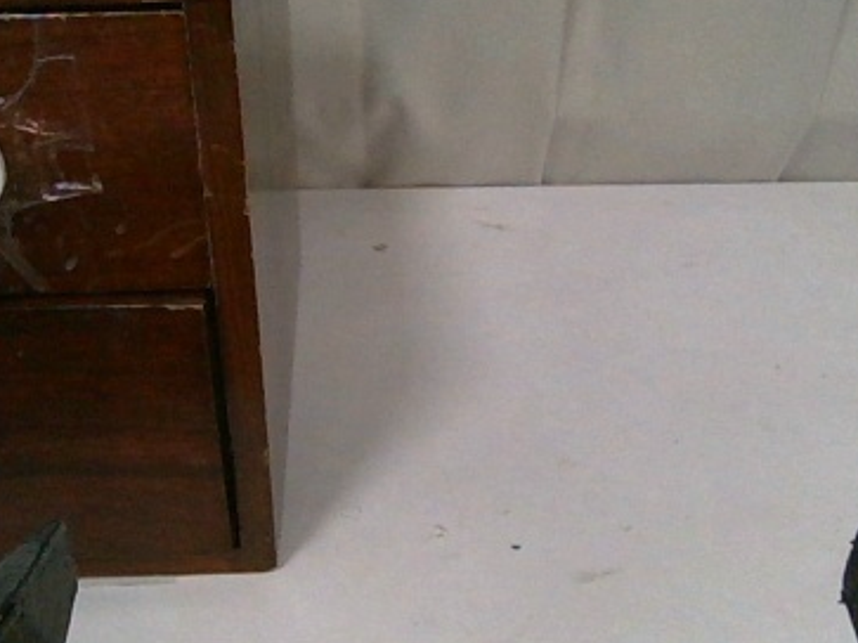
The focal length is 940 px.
Question: how far do the fingers have to go forward to get to the drawer @ (117, 112)
Answer in inches. A rough figure will do. Tell me briefly.
Answer: Approx. 7 inches.

Question: left/right distance from the fingertips to the drawer @ (117, 112)
Answer in inches. A rough figure will do. Tell me briefly.
Answer: 3 inches left to line up with the drawer @ (117, 112).

